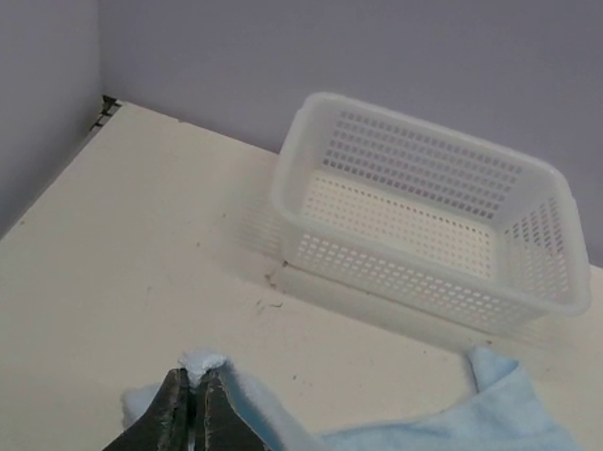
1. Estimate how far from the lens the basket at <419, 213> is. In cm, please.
70.6 cm
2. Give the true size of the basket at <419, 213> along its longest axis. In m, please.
0.351 m
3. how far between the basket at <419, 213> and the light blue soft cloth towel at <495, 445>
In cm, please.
32.9 cm
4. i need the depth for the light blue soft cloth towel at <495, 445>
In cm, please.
51.0 cm
